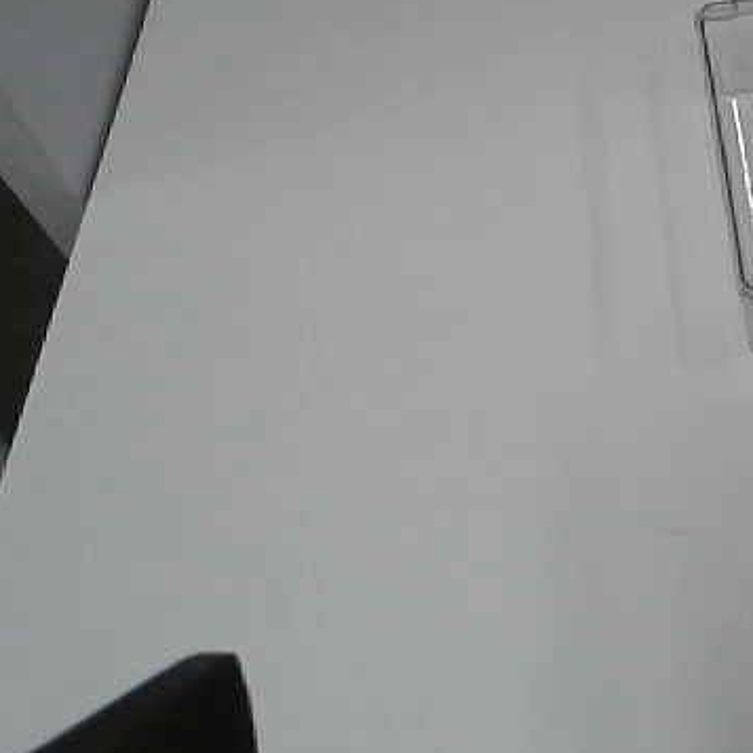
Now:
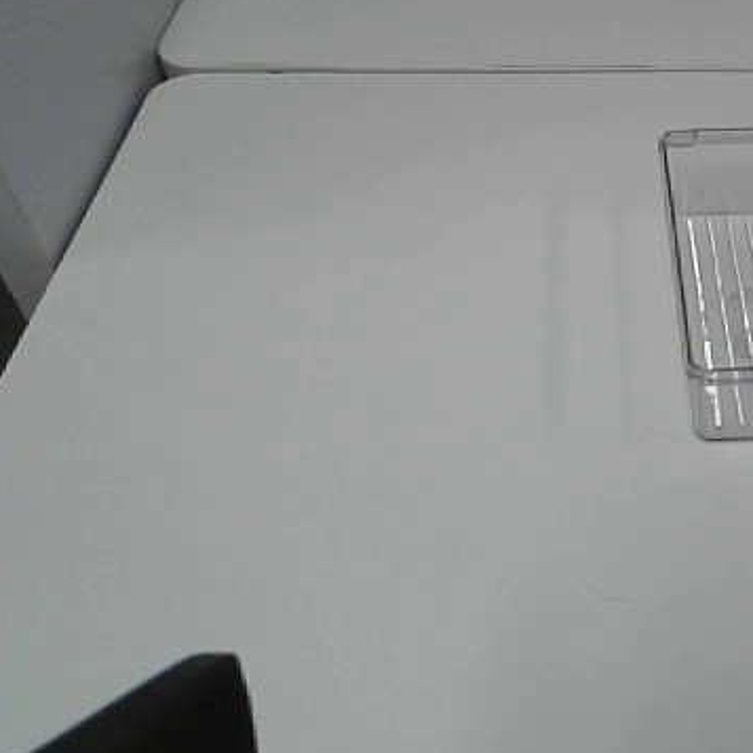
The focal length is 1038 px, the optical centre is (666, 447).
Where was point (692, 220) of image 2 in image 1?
[736, 99]
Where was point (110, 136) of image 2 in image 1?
[120, 46]
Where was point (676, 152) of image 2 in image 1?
[715, 27]
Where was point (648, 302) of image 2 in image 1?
[695, 200]
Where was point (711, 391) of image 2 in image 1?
out of view
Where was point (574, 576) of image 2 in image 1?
[638, 512]
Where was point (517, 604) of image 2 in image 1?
[583, 544]
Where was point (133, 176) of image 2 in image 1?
[149, 91]
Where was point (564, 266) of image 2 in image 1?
[603, 164]
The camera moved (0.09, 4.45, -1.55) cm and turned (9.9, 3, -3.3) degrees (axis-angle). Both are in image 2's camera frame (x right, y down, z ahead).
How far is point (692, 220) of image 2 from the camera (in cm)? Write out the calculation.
Match in image 1: (736, 99)
Lens distortion: small
Without the rotation = (736, 99) rotated by (-9.9, -3, 3.3) degrees = (694, 293)
Parallax in y = 293 − 220 = 73 px
Pixels from centre = 293 − 447 = -154 px
Depth = (focal length × move down − pixels from centre × move ahead) ÷ parallax = (1038 × 4.45 − (-154) × (-1.55)) ÷ 73 = (4619.1 − 238.7) ÷ 73 = 4380.4 ÷ 73 = 60.0 cm
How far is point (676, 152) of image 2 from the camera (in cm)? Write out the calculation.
Match in image 1: (715, 27)
Lens distortion: small
Without the rotation = (715, 27) rotated by (-9.9, -3, 3.3) degrees = (677, 226)
Parallax in y = 226 − 152 = 74 px
Pixels from centre = 226 − 447 = -221 px
Depth = (focal length × move down − pixels from centre × move ahead) ÷ parallax = (1038 × 4.45 − (-221) × (-1.55)) ÷ 74 = (4619.1 − 342.55) ÷ 74 = 4276.55 ÷ 74 = 57.8 cm
